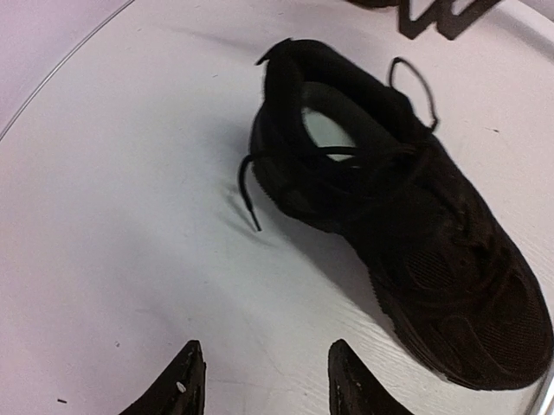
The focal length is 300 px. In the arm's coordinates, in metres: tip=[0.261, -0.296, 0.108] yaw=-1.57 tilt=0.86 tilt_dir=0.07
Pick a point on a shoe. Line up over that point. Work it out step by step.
Shoe: at (343, 156)
Where the gripper would land: (284, 337)
Offset right in the picture ≈ 0.037 m
Offset up in the picture ≈ 0.092 m
Picture right, in the arm's axes = (cos(yaw), sin(yaw)) = (cos(-1.57), sin(-1.57)) = (0.001, -1.000)
Picture up, in the arm's axes = (-sin(yaw), cos(yaw)) = (1.000, 0.001)
Move = offset right × picture right + offset up × picture up = 0.037 × (0.001, -1.000) + 0.092 × (1.000, 0.001) = (0.092, -0.037) m
Goal = tip + move = (0.261, -0.296) + (0.092, -0.037) = (0.353, -0.333) m
Length of the move = √(0.092² + (-0.037)²) = 0.099 m
Lined up to begin with (within 0.02 m)? 0.099 ≥ 0.02, so no
